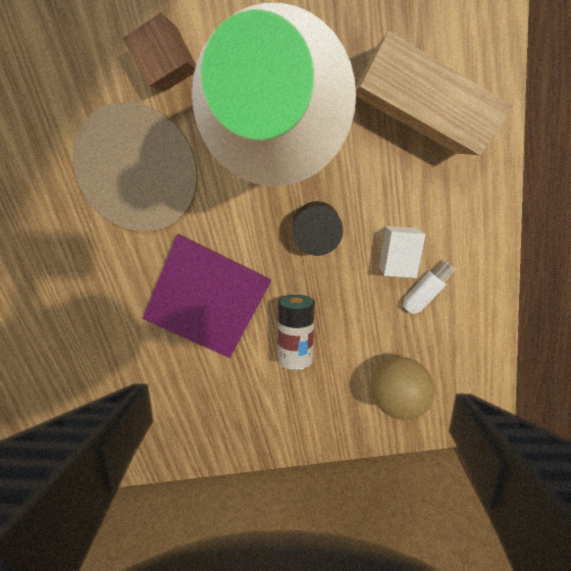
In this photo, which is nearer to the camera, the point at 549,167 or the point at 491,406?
the point at 491,406

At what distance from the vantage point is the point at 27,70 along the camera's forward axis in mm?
276

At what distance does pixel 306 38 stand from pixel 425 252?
0.232 metres

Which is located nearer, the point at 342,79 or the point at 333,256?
the point at 342,79

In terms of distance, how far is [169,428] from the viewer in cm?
40.1

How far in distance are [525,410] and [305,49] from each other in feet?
5.282

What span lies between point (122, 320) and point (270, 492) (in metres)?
0.484

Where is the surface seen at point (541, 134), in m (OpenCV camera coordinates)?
(0.706, -0.417, 0.994)

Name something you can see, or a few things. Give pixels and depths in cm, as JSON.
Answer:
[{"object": "plug", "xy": [427, 288], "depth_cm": 31.5}, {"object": "cylinder", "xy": [317, 228], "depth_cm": 28.8}, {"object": "tile", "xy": [205, 296], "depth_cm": 33.2}, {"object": "bottle", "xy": [273, 94], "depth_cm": 9.7}, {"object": "block", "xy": [402, 251], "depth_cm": 29.5}, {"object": "battery", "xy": [296, 331], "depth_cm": 31.3}]

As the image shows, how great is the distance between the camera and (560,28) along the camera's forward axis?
2.969 feet

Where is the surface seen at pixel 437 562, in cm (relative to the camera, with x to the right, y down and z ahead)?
(21.4, 38.9, 50.8)

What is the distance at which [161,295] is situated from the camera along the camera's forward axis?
33.4 centimetres

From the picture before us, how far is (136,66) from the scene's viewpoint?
27.2cm

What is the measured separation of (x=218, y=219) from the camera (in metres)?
0.313

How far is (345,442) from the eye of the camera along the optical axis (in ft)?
1.308

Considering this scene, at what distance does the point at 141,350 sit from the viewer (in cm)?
36.5

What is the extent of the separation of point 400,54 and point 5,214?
34.2 centimetres

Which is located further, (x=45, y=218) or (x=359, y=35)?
(x=45, y=218)
